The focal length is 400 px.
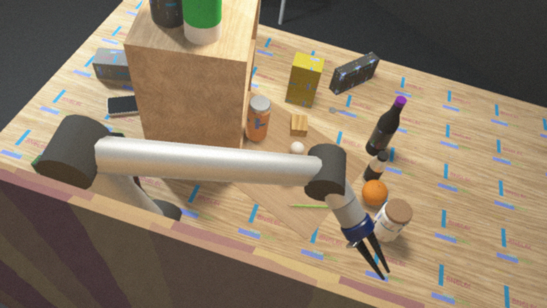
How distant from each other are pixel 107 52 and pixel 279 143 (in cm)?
62.9

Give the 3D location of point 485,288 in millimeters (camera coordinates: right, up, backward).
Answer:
(557, -352, -1057)

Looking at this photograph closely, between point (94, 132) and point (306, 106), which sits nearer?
point (94, 132)

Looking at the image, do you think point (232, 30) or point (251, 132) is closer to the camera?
point (232, 30)

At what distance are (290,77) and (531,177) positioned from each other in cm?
83.7

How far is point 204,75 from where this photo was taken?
0.841 m

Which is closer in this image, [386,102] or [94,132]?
[94,132]

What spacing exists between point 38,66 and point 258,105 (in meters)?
2.038

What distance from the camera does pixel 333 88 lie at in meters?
1.396

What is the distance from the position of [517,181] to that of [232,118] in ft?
3.104

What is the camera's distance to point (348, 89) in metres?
1.422

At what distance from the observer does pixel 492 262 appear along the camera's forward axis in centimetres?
110.3

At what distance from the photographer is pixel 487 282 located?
1.067 metres

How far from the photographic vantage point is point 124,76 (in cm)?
131.0

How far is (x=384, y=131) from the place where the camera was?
1.168m

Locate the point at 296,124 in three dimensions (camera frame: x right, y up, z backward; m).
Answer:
(0.071, 0.091, -1.256)

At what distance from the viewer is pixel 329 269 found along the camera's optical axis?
103.6 cm
